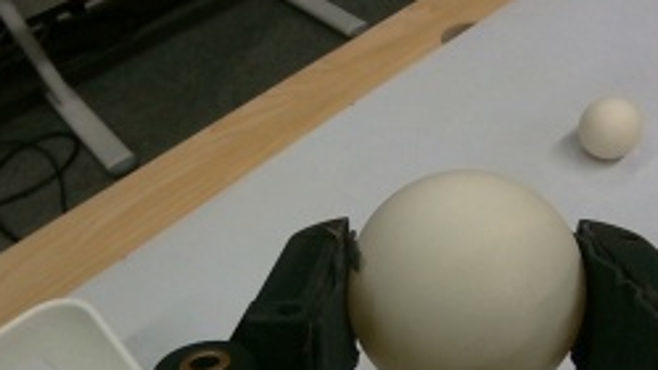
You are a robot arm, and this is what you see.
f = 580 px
Prompt: The white ball located at (609,128) — how wide is it in reality?
A) 78 mm
B) 55 mm
C) 39 mm
Response: C) 39 mm

Prompt: What's the camera's distance to the white ball located at (609,128)?
A) 228 mm
B) 361 mm
C) 902 mm
D) 571 mm
Response: B) 361 mm

